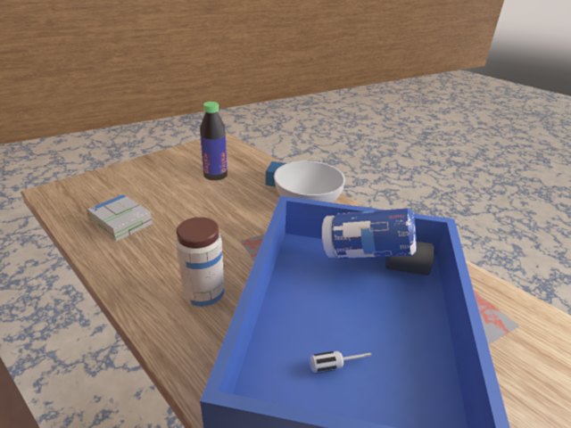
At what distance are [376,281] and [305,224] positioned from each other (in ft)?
0.530

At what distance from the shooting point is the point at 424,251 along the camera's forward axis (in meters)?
0.652

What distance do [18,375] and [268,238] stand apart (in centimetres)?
122.6

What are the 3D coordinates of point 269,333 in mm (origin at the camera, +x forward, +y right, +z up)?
(567, -22, -166)

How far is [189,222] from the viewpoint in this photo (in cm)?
56.8

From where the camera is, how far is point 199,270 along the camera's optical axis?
1.839 ft

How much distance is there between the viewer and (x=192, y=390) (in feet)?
1.629

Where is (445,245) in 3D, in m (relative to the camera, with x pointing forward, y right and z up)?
(0.672, 0.262, -0.052)

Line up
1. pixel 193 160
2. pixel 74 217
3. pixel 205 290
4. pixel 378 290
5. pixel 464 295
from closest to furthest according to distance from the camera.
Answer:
pixel 464 295 → pixel 205 290 → pixel 378 290 → pixel 74 217 → pixel 193 160

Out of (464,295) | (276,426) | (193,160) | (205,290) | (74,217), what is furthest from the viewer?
(193,160)

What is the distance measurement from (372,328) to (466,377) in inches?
5.25

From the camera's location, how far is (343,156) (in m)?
2.813

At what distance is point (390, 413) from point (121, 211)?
21.95 inches

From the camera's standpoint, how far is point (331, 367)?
51.0cm

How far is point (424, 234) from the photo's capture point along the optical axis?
0.704 m

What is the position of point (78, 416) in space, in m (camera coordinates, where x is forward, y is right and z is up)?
(1.248, -0.631, -0.617)

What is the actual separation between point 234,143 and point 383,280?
0.593m

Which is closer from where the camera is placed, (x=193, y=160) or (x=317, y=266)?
(x=317, y=266)

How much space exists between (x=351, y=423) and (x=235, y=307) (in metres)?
0.265

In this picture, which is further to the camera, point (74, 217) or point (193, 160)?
point (193, 160)

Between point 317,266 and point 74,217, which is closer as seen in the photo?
point 317,266

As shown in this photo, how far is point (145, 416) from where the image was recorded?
4.121 feet

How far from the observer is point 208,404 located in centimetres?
40.6
